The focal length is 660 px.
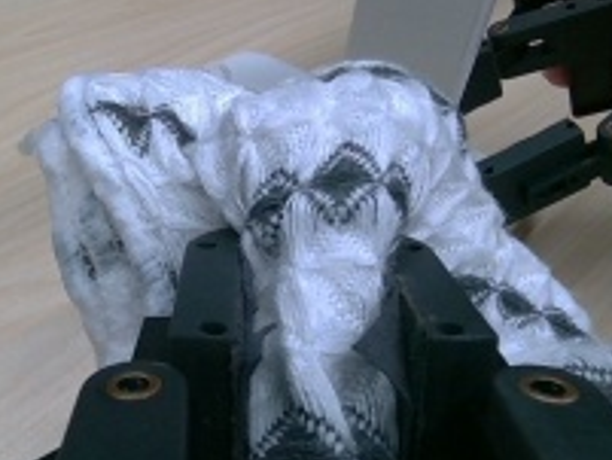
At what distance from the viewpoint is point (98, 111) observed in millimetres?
127

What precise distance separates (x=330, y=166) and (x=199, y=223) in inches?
1.10

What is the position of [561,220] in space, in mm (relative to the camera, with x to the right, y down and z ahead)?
(115, -4, 312)

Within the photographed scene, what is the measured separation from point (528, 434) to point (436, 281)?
2.9 cm

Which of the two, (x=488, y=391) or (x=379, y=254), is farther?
(x=379, y=254)

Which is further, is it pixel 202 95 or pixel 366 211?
pixel 202 95

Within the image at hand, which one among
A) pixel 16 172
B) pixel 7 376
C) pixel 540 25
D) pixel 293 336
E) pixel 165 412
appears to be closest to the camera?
pixel 165 412

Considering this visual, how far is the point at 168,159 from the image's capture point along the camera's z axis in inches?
4.73

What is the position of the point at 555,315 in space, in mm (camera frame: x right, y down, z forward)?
(38, 13, 106)

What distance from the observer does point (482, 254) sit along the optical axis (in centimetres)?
11.2

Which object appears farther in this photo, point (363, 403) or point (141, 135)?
point (141, 135)

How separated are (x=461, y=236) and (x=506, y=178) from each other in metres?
0.094

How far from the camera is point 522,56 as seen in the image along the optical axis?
248 millimetres

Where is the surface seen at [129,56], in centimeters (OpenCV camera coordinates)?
(-10.0, -9.7, 36.8)

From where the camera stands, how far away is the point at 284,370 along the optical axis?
0.083m

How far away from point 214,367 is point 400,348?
0.087 ft

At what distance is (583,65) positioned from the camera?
250mm

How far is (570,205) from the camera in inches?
12.62

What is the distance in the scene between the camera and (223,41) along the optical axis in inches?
15.54

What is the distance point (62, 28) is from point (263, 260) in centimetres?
34.1

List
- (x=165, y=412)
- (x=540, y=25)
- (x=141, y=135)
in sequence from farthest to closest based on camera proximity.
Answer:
1. (x=540, y=25)
2. (x=141, y=135)
3. (x=165, y=412)

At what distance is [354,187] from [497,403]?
3.7 centimetres

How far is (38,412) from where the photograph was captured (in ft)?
0.656
